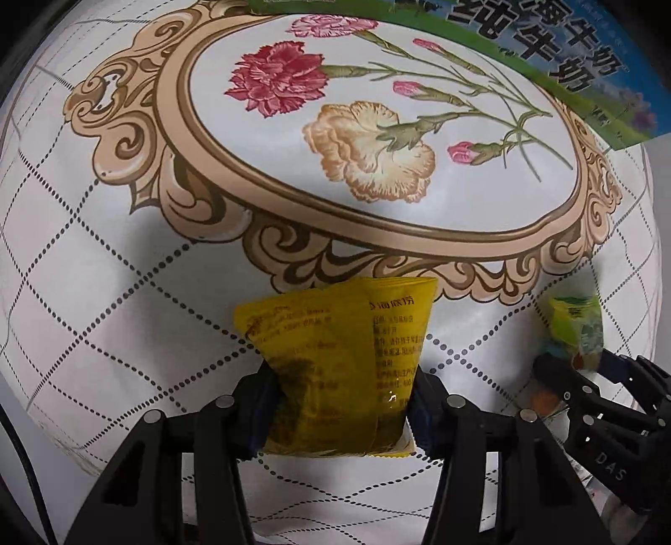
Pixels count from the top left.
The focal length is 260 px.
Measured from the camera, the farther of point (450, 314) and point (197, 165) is point (450, 314).
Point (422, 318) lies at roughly 3.3 inches from the camera.
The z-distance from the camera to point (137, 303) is 3.7 inches.
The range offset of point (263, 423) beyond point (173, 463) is 0.9 inches.
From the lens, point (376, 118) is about 3.3 inches away.
